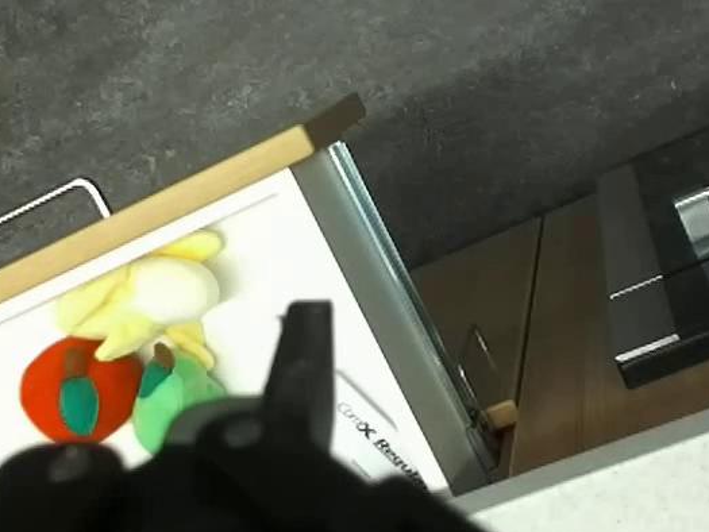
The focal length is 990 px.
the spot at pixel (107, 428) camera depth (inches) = 28.8
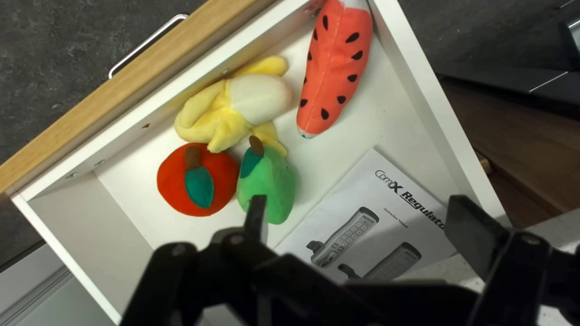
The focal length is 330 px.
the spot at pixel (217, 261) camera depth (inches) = 4.4
